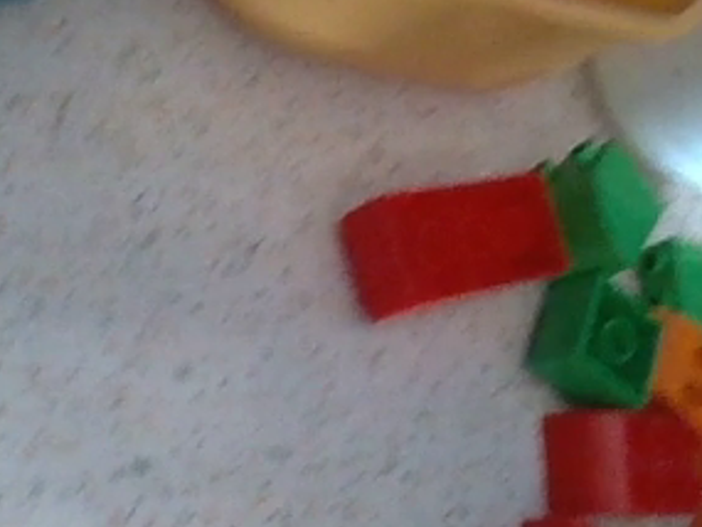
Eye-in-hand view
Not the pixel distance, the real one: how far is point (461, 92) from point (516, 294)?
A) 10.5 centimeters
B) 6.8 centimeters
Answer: B
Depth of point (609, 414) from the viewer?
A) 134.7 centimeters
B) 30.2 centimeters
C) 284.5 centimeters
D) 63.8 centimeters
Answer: B
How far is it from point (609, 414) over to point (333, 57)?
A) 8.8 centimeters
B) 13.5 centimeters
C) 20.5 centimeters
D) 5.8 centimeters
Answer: B
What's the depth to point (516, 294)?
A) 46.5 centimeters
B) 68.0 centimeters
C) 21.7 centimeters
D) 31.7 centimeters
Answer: D
